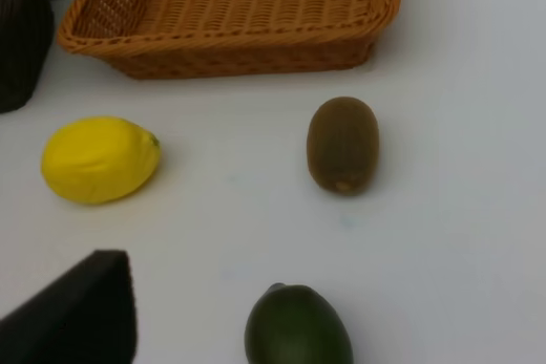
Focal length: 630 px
[INFO] the green fruit at column 300, row 331 distance along gripper axis: 17.3 centimetres
[INFO] wrist frame vert delta from the tool axis to the green fruit at column 300, row 331: 16.3 centimetres down
[INFO] lateral correction for the green fruit at column 300, row 331: Left
